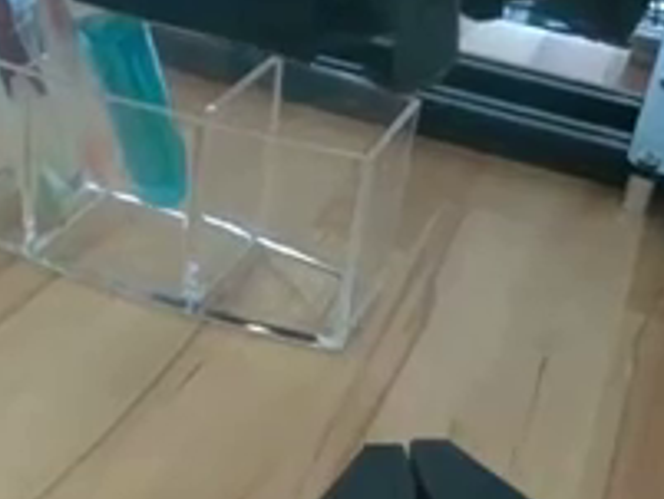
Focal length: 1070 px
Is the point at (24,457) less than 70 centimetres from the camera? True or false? true
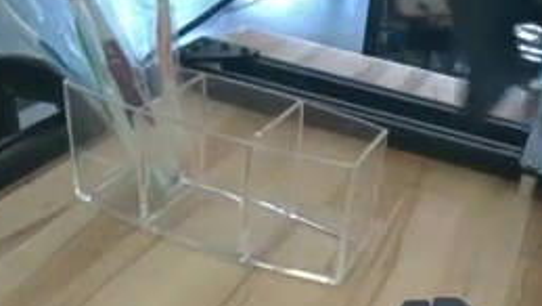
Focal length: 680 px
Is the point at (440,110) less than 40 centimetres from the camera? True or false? false
